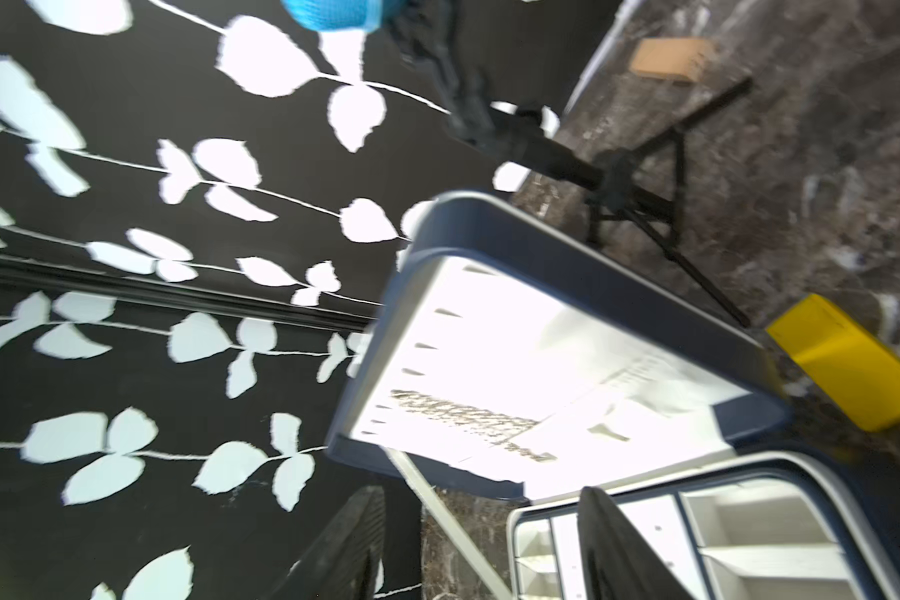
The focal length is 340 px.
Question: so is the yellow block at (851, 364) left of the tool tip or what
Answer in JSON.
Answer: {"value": false}

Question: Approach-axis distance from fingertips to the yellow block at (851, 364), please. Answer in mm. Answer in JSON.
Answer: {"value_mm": 71}

